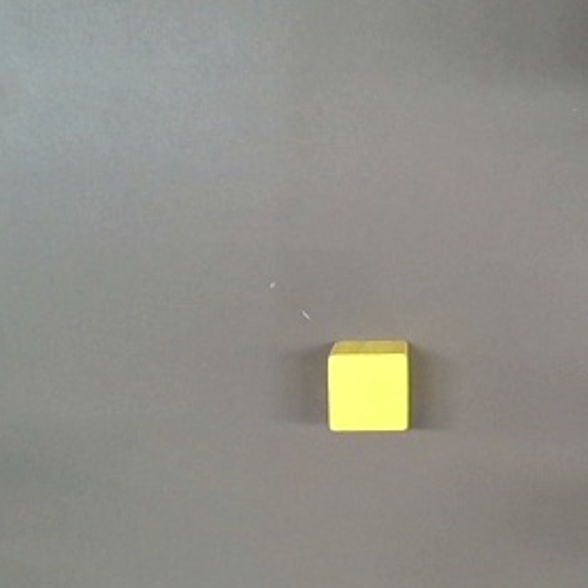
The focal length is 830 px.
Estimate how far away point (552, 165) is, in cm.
54.2
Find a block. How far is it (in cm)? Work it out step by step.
Position in the image: (369, 388)
Edge pixels: (327, 385), (412, 385)
Size in the image = 412 - 327 = 85 px
True size: about 5.3 cm
Depth = focal length * true size / size in the image = 830 * 5.3 / 85 = 51.8 cm
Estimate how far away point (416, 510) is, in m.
0.584
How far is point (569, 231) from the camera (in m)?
0.549
